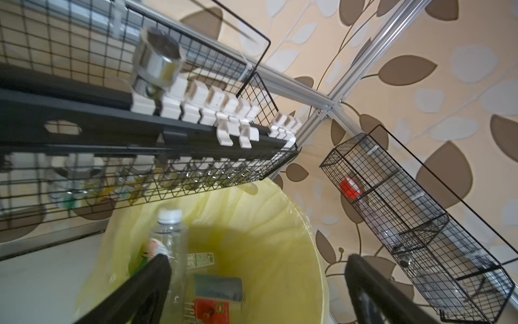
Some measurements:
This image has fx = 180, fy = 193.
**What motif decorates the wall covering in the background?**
Leaves on thin stems

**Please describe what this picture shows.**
Two dark grippers point into a yellow container holding a clear white-capped bottle and other items, with black wire baskets and a leaf-patterned wall around it.

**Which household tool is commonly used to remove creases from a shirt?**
A clothes iron

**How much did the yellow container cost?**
The price of the yellow container cannot be determined from the photo.

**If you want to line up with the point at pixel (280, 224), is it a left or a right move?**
right

